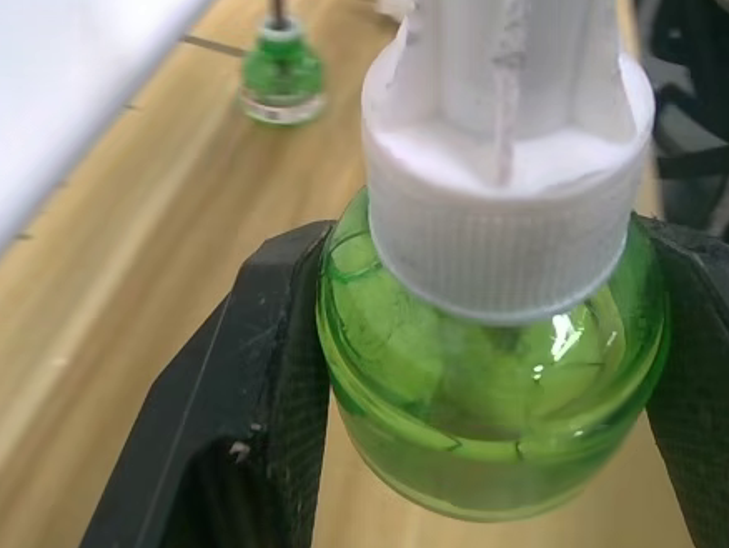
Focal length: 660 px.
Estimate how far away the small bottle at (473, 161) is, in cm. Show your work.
Actual size: about 2.6 cm
Edges: (367, 169), (647, 148)
Size in pixels = sqrt((647 - 367)^2 + (169 - 148)^2) = 281 px
Depth = focal length * actual size / size in pixels = 660 * 2.6 / 281 = 6.1 cm
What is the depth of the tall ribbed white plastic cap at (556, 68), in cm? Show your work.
Actual size: about 2.4 cm
Edges: (400, 30), (652, 92)
Size in pixels = sqrt((652 - 400)^2 + (92 - 30)^2) = 260 px
Depth = focal length * actual size / size in pixels = 660 * 2.4 / 260 = 6.1 cm
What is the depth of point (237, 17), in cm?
43.3
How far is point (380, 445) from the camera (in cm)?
7.4
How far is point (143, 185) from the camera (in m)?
0.315
